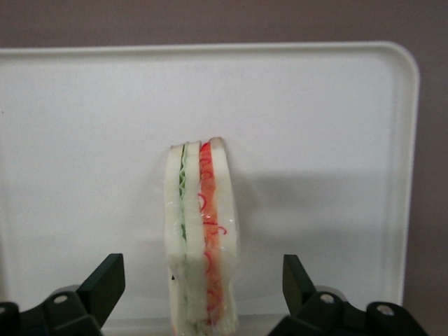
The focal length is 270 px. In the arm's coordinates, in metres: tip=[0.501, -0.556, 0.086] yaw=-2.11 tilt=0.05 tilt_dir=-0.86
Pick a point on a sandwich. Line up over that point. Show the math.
Sandwich: pixel (201, 230)
Spot straight below the gripper: (206, 254)
Error right in the image ≈ -0.004 m
Error up in the image ≈ 0.012 m
Image right, in the arm's axes = (cos(yaw), sin(yaw)) = (cos(-2.11), sin(-2.11)) = (-0.513, -0.858)
Image up, in the arm's axes = (-sin(yaw), cos(yaw)) = (0.858, -0.513)
Move = error right × image right + error up × image up = -0.004 × (-0.513, -0.858) + 0.012 × (0.858, -0.513) = (0.012, -0.003) m
New position = tip + move = (0.501, -0.556) + (0.012, -0.003) = (0.513, -0.559) m
Length of the move = √(0.012² + (-0.003)²) = 0.012 m
Lined up before moving (within 0.02 m)? 0.012 < 0.02, so yes
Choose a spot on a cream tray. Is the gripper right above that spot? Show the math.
Cream tray: pixel (335, 140)
Spot straight below the gripper: (206, 254)
Error right in the image ≈ 0.111 m
Error up in the image ≈ 0.069 m
Image right, in the arm's axes = (cos(yaw), sin(yaw)) = (cos(-2.11), sin(-2.11)) = (-0.513, -0.858)
Image up, in the arm's axes = (-sin(yaw), cos(yaw)) = (0.858, -0.513)
Move = error right × image right + error up × image up = 0.111 × (-0.513, -0.858) + 0.069 × (0.858, -0.513) = (0.002, -0.131) m
New position = tip + move = (0.501, -0.556) + (0.002, -0.131) = (0.503, -0.687) m
Length of the move = √(0.002² + (-0.131)²) = 0.131 m
Lined up (within 0.02 m)? 0.131 ≥ 0.02, so no
